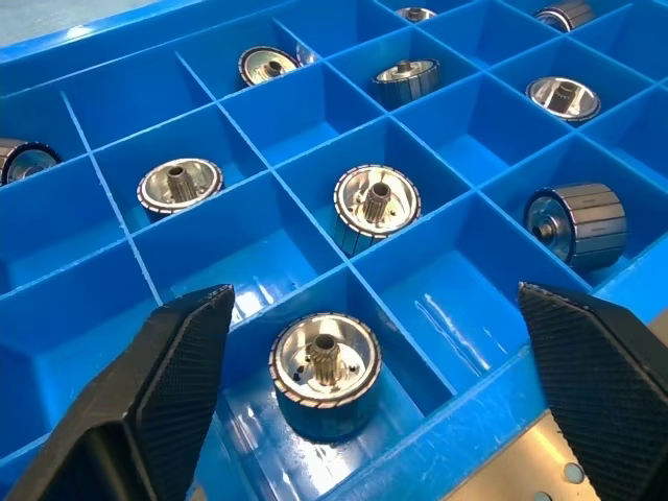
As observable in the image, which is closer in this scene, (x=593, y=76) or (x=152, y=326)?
(x=152, y=326)

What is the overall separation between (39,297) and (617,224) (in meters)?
0.206

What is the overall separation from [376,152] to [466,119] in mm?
58

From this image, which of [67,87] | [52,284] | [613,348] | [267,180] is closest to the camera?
[613,348]

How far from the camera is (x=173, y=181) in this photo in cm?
17.4

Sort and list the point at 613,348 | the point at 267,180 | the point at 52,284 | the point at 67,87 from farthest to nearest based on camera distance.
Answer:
the point at 67,87
the point at 267,180
the point at 52,284
the point at 613,348

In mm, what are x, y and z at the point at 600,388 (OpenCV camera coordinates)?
(48, 25, 72)

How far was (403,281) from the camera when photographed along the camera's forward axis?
17.4 cm

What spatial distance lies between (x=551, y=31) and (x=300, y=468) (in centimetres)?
23.7

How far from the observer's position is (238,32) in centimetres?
22.5

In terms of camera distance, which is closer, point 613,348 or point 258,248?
point 613,348

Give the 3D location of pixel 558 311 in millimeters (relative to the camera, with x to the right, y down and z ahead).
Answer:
(48, 13, 85)

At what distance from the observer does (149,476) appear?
6.1 cm

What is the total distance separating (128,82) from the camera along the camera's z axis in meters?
0.209

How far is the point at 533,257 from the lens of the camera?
0.465 feet

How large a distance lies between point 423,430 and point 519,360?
0.029 m

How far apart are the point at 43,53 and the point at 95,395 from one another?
186 mm

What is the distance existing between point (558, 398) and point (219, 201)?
0.126m

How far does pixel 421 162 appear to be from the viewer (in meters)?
0.174

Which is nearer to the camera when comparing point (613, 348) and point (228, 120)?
point (613, 348)

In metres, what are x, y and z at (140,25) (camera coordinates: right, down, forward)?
(-0.089, -0.107, 0.198)

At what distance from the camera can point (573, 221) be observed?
0.151 m

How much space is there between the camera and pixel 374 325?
0.139m
